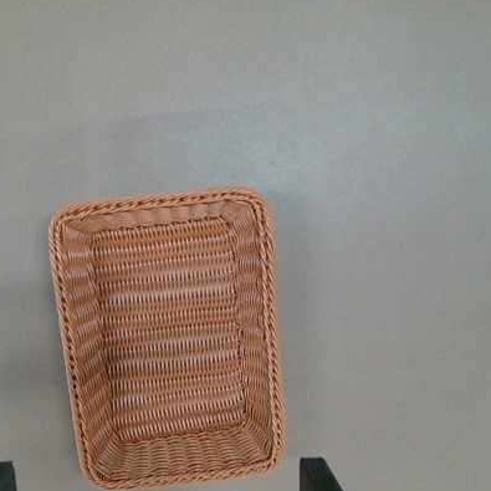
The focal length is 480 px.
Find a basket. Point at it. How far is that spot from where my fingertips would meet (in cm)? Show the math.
Where the fingertips would meet: at (159, 467), depth ≈ 16.4 cm
Basket: at (164, 277), depth ≈ 59.3 cm
Ahead = object depth - fingertip depth = 59.3 - 16.4 = 42.9 cm
Right of the fingertips ≈ -2.1 cm
Down from the fingertips ≈ -7.8 cm
Distance = √(ahead² + right² + down²) = √(42.9² + (-2.1)² + (-7.8)²) = 43.7 cm
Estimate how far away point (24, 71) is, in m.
0.551
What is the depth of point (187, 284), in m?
0.595
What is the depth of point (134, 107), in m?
0.560
